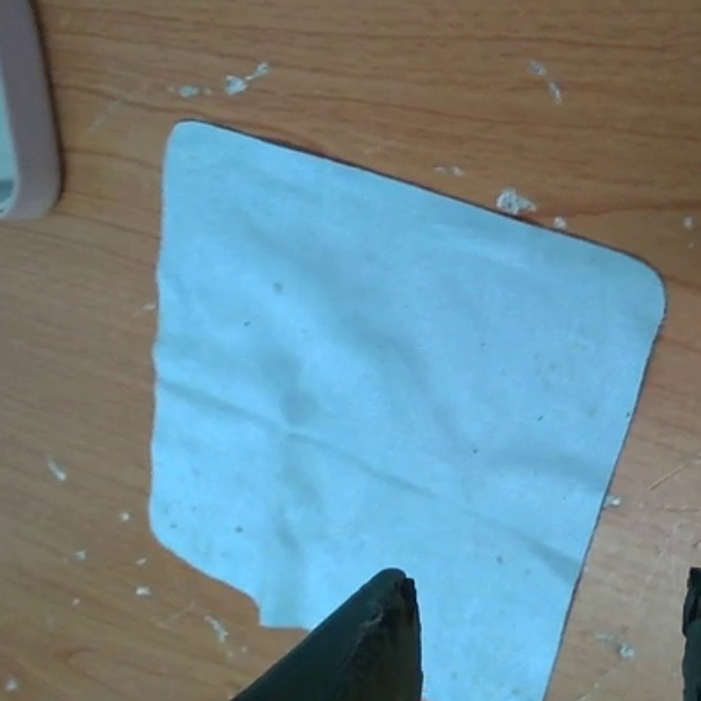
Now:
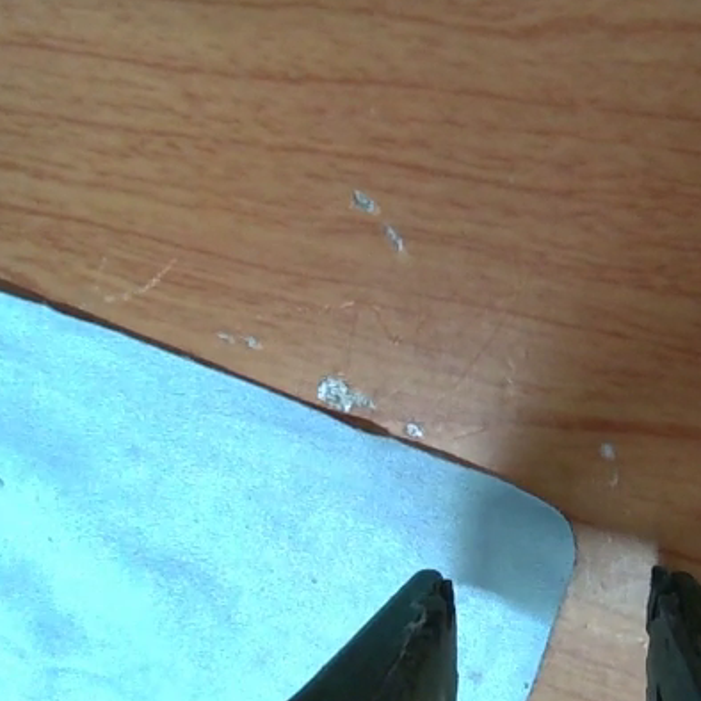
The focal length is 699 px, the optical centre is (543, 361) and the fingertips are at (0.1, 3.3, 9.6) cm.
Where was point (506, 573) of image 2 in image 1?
[617, 323]
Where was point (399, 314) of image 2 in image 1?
[554, 140]
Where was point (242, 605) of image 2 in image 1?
[431, 370]
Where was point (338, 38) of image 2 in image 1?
out of view
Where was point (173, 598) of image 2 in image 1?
[383, 369]
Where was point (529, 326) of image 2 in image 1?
[637, 140]
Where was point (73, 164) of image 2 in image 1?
[356, 64]
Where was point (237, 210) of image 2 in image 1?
[456, 82]
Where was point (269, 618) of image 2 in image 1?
[449, 379]
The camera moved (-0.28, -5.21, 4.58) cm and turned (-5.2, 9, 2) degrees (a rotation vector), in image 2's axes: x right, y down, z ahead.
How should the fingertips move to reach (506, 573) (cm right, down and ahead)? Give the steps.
Same point in image 1: (617, 323)
Lens distortion: small
With the camera's turn undone = (617, 323) rotated by (5.2, -9, -2) degrees = (505, 258)
Parallax in y = 258 − 573 = -315 px
Pixels from centre = 258 − 361 = -103 px
Depth = (focal length × move down − pixels from centre × move ahead) / parallax = (699 × (-5.21) − (-103) × 4.58) / (-315) = (-3641.79 − (-471.74)) / (-315) = -3170.05 / (-315) = 10.1 cm
Right of the camera = (x − centre x) × depth / focal length = (506 − 543) × 10.1 / 699 = -0.5 cm
Down from the camera = (y − centre y) × depth / focal length = (573 − 361) × 10.1 / 699 = 3.1 cm
Offset = (right, down, depth) − fingertips = (-0.5, 3.1, 10.1) − (0.1, 3.3, 9.6) = (-0.6, -0.2, 0.5) cm
Between the fingers? maybe
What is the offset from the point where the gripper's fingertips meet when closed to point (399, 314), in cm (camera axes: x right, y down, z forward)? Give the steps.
Same point in image 1: (554, 140)
Lens distortion: small
With the camera's turn undone = (554, 140) rotated by (5.2, -9, -2) degrees = (433, 67)
Parallax in y = 67 − 314 = -247 px
Pixels from centre = 67 − 361 = -294 px
Depth = (focal length × move down − pixels from centre × move ahead) / parallax = (699 × (-5.21) − (-294) × 4.58) / (-247) = (-3641.79 − (-1346.52)) / (-247) = -2295.27 / (-247) = 9.3 cm
Right of the camera = (x − centre x) × depth / focal length = (399 − 543) × 9.3 / 699 = -1.9 cm
Down from the camera = (y − centre y) × depth / focal length = (314 − 361) × 9.3 / 699 = -0.6 cm
Offset = (right, down, depth) − fingertips = (-1.9, -0.6, 9.3) − (0.1, 3.3, 9.6) = (-2.0, -3.9, -0.3) cm
Between the fingers? no
